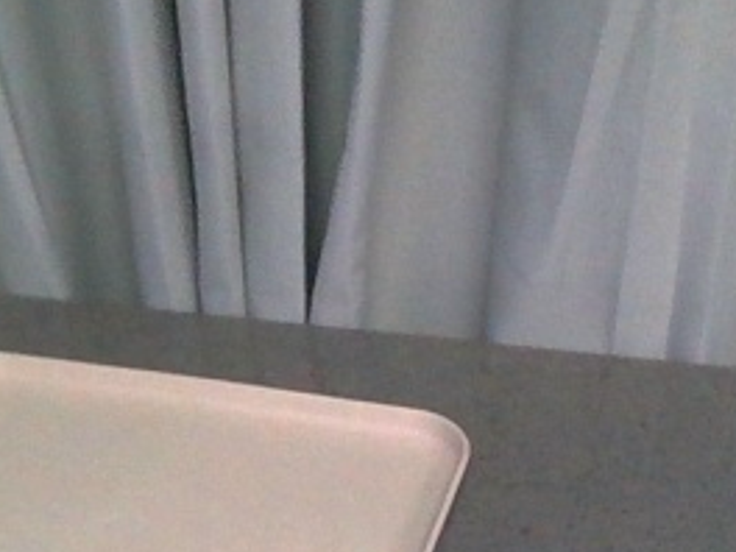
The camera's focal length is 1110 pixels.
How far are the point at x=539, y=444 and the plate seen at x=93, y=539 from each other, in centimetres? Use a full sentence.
The estimated distance from the plate seen at x=93, y=539 to the point at x=539, y=444 is 22.6 cm.

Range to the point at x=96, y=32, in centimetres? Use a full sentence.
The point at x=96, y=32 appears at a camera distance of 65.4 cm.

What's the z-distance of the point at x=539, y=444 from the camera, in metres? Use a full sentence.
The point at x=539, y=444 has a depth from the camera of 0.565 m.

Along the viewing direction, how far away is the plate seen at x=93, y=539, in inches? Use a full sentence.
The plate seen at x=93, y=539 lies at roughly 19.7 in from the camera.

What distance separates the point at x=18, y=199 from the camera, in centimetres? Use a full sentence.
The estimated depth of the point at x=18, y=199 from the camera is 70.6 cm.

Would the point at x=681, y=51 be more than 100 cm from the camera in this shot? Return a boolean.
False

